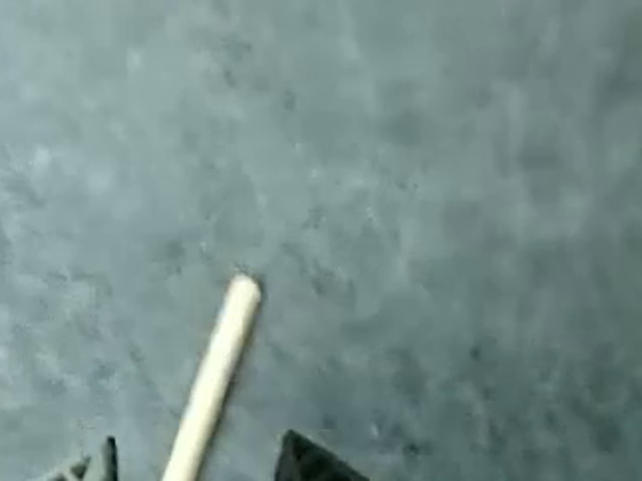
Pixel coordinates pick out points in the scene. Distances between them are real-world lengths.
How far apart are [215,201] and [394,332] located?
47 mm

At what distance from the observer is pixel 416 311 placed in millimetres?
180

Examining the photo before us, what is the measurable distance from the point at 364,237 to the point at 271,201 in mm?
21

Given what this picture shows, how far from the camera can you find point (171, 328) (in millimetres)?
186

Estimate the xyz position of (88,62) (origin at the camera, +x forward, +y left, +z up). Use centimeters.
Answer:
(20.3, 5.3, 4.1)

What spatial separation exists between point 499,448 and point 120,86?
0.112 meters

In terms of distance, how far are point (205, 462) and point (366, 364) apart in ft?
0.125

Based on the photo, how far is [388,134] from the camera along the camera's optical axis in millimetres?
190

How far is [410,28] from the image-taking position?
195mm

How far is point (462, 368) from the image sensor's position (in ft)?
0.580

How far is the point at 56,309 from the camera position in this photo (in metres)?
0.190

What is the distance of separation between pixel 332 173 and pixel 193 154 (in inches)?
1.21

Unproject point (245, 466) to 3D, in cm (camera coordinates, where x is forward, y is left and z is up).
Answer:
(17.7, 1.5, -4.5)

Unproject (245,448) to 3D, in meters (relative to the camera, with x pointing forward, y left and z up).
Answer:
(0.178, 0.015, -0.042)

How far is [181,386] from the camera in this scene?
18.3 cm

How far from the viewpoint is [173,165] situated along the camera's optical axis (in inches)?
7.65

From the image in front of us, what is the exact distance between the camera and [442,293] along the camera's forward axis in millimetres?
181
